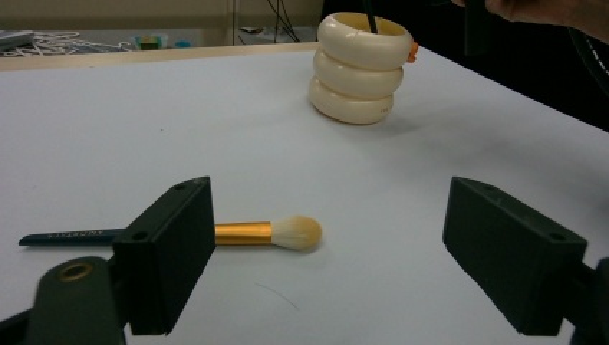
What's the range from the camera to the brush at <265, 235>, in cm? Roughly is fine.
21cm from the camera.

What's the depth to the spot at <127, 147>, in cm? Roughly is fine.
It's 27cm away.

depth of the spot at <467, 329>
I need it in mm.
About 193mm.

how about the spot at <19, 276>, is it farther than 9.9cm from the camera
yes

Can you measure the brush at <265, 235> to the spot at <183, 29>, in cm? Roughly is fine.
~170cm

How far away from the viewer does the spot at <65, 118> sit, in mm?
Somewhere near 286mm.

